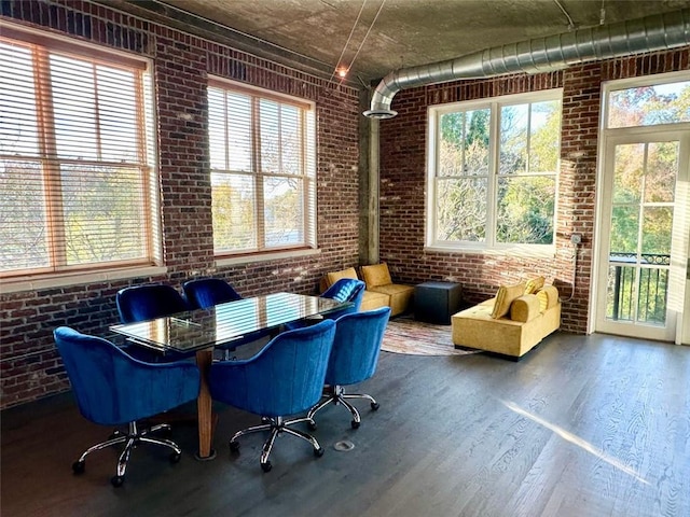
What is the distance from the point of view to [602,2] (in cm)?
424

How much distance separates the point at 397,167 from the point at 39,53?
464 centimetres

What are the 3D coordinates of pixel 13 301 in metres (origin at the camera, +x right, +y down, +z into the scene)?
(-2.54, 0.33, 3.67)

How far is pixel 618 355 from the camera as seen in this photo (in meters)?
4.87

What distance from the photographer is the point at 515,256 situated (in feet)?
20.5

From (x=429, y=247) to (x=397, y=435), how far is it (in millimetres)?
4099

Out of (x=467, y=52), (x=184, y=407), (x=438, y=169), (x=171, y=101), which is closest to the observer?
(x=184, y=407)

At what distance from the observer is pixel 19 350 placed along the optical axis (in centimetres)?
374

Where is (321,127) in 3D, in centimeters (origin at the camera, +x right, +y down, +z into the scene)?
(-31, -176, 643)

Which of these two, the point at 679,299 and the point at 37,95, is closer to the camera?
the point at 37,95

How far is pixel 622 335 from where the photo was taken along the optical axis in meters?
5.60

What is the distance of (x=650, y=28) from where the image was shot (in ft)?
13.5

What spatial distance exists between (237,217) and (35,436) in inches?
116

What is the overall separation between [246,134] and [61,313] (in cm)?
273

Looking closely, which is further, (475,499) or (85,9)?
(85,9)

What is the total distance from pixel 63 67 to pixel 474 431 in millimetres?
4252

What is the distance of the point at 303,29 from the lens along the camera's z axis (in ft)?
16.4

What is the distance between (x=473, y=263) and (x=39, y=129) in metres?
5.15

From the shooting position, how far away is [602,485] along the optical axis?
104 inches

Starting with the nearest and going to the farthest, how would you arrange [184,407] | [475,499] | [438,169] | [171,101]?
[475,499] < [184,407] < [171,101] < [438,169]

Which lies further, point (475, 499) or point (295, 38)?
point (295, 38)

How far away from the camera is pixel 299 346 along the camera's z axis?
9.00 ft

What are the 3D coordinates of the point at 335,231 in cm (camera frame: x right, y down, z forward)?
(-13, -39, 680)
